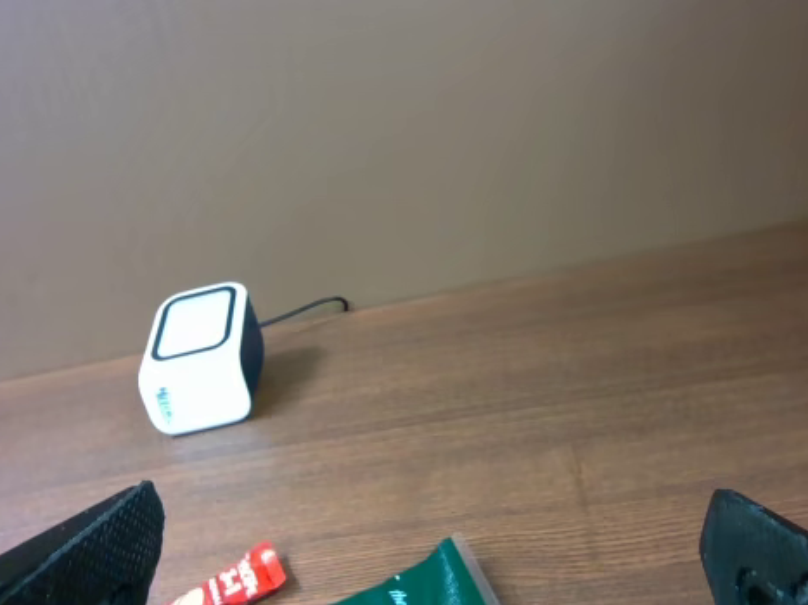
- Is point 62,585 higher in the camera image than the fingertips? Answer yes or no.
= no
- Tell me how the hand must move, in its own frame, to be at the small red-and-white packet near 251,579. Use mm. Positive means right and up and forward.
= [-102, -196, 148]
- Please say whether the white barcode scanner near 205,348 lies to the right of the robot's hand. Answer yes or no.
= no
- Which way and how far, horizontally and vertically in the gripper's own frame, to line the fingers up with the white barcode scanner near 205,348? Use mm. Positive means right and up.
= [-194, -155]
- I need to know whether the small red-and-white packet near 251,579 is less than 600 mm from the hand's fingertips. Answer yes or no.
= yes
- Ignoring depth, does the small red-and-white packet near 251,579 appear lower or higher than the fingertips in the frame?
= lower
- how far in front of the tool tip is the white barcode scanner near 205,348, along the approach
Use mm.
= 342
